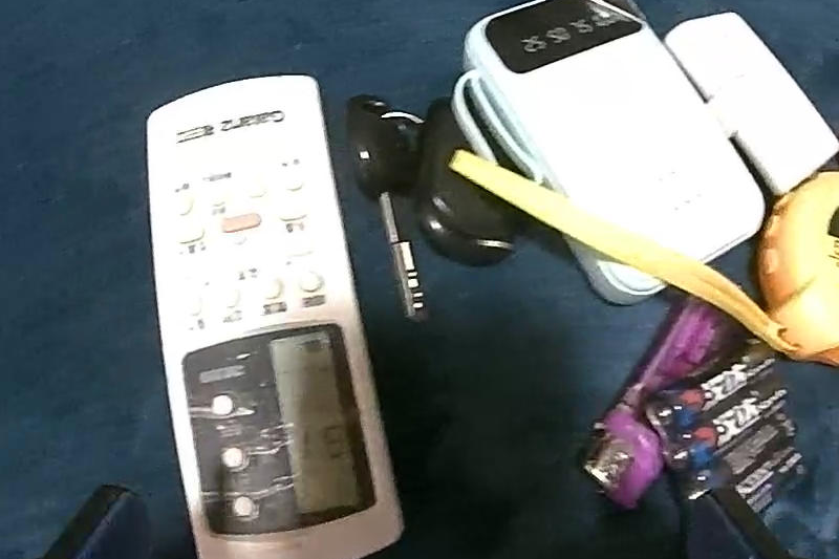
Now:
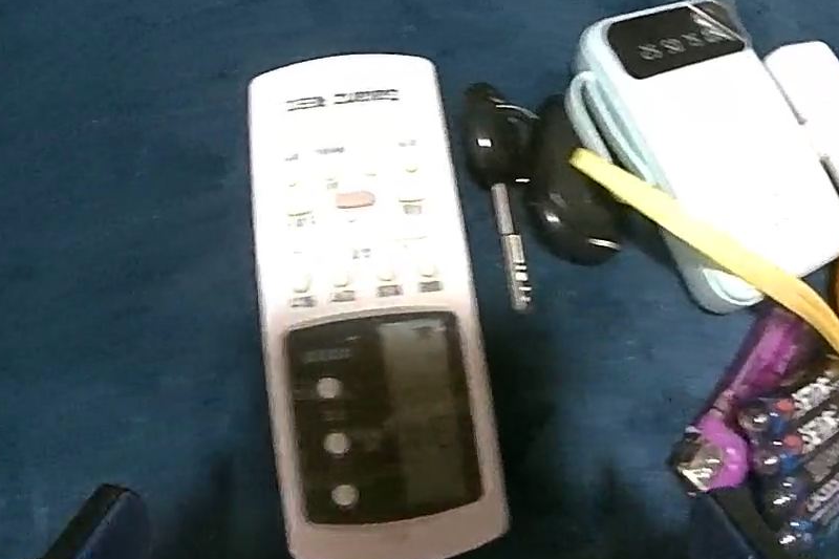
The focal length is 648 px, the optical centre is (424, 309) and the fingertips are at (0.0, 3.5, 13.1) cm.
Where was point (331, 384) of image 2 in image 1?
[226, 401]
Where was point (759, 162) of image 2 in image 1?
[656, 144]
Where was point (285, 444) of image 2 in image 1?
[188, 460]
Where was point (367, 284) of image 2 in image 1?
[254, 303]
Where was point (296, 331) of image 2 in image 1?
[191, 353]
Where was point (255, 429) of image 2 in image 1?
[165, 447]
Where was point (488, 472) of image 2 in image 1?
[379, 479]
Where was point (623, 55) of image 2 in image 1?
[504, 50]
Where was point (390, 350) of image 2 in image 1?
[280, 366]
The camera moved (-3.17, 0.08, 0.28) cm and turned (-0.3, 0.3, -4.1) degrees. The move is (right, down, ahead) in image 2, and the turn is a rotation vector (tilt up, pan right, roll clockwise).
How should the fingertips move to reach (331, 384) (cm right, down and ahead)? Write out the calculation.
In image 1: (226, 401)
Lens distortion: small
With the camera's turn undone = (226, 401) rotated by (0.3, -0.3, 4.1) degrees = (216, 383)
Shift in x = 216 - 331 = -115 px
Pixels from centre = 216 - 424 = -208 px
Depth = (focal length * move right - pixels from centre * move ahead) / shift = (648 * (-3.17) - (-208) * 0.28) / (-115) = (-2054.16 - (-58.24)) / (-115) = -1995.92 / (-115) = 17.4 cm
Right of the camera = (x - centre x) * depth / focal length = (331 - 424) * 17.4 / 648 = -2.5 cm
Down from the camera = (y - centre y) * depth / focal length = (384 - 309) * 17.4 / 648 = 2.0 cm
Offset = (right, down, depth) - fingertips = (-2.5, 2.0, 17.4) - (0.0, 3.5, 13.1) = (-2.5, -1.5, 4.3) cm
Would the fingertips close on that exact spot? no
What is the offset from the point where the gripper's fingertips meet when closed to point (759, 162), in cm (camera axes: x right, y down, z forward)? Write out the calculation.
In image 1: (656, 144)
Lens distortion: too large to triangulate
Depth: about 17.6 cm
Right of the camera: about 10.3 cm
Down from the camera: about -4.5 cm
Offset = (right, down, depth) - fingertips = (10.3, -4.5, 17.6) - (0.0, 3.5, 13.1) = (10.3, -8.0, 4.5) cm
Would the fingertips close on that exact spot? no
